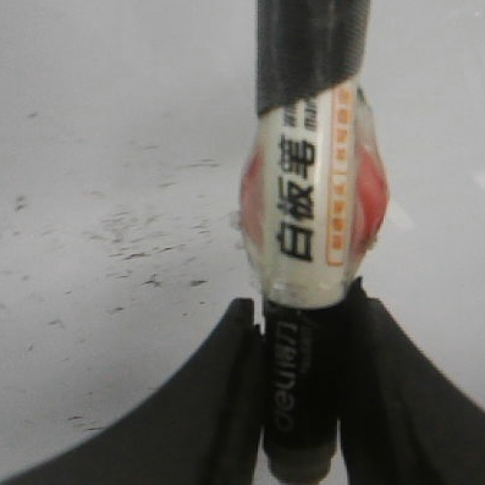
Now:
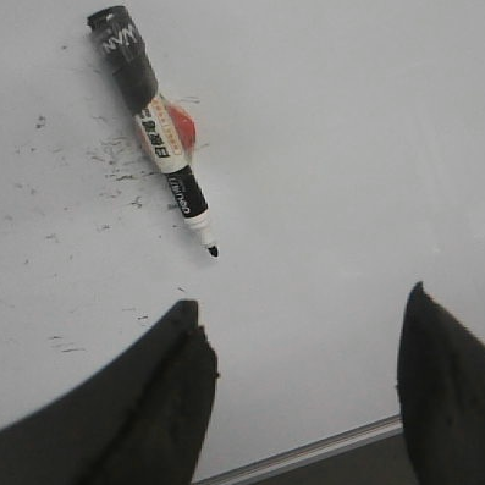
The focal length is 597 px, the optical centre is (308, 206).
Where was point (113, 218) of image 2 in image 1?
[123, 299]
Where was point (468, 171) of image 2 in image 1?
out of view
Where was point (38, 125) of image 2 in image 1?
[19, 206]
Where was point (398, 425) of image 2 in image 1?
hidden
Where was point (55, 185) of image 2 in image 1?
[49, 269]
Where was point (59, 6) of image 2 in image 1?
[24, 64]
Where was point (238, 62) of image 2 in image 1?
hidden
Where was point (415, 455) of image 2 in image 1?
on the gripper
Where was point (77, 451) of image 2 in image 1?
on the gripper
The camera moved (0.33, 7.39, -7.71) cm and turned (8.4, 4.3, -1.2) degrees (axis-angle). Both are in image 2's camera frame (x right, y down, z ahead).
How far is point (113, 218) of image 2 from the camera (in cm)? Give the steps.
Same point in image 1: (123, 299)
Lens distortion: small
Corrected for the turn = (123, 299) rotated by (-8.4, -4.3, 1.2) degrees = (62, 391)
Parallax in y = 391 - 218 = 173 px
Pixels from centre = 391 - 206 = 185 px
Depth = (focal length * move down - pixels from centre * move ahead) / parallax = (597 * 7.39 - 185 * (-7.71)) / 173 = (4411.83 - (-1426.35)) / 173 = 5838.18 / 173 = 33.7 cm
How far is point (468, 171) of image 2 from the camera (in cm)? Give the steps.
Same point in image 1: out of view, so can't triangulate
Depth by eye ~ 36.9 cm
